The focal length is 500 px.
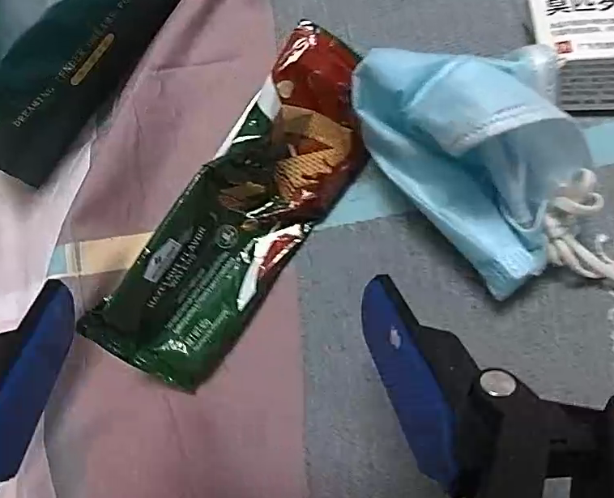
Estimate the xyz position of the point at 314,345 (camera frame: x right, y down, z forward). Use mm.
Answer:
(3, 35, 181)

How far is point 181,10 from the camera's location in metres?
0.217

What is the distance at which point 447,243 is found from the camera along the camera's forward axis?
171 mm

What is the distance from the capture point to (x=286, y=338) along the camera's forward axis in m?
0.185

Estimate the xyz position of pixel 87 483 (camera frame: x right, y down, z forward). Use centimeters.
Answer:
(-9.6, 11.6, 20.1)

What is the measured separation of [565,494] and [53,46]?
0.925 ft

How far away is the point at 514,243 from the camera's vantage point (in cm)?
14.7

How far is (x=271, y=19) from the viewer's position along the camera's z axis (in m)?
0.214

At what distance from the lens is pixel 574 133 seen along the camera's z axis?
12.5 centimetres

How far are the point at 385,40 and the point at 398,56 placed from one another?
60 millimetres

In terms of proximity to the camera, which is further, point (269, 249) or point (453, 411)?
point (269, 249)

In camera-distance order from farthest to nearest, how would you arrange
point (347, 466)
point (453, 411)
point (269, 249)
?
point (269, 249) → point (347, 466) → point (453, 411)

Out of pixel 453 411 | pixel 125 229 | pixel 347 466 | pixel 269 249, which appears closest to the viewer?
pixel 453 411

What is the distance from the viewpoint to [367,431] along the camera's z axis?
0.168 m

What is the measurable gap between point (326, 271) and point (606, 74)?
12.4 centimetres

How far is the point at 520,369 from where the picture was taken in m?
0.154

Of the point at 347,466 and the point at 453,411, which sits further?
the point at 347,466

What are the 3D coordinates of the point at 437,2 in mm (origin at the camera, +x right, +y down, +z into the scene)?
(58, -100, 187)

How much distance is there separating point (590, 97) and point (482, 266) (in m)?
0.074

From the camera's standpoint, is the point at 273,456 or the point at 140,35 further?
the point at 140,35

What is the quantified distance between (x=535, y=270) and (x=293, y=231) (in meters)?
0.090

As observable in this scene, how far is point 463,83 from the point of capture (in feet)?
0.423

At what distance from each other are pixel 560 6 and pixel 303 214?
123mm
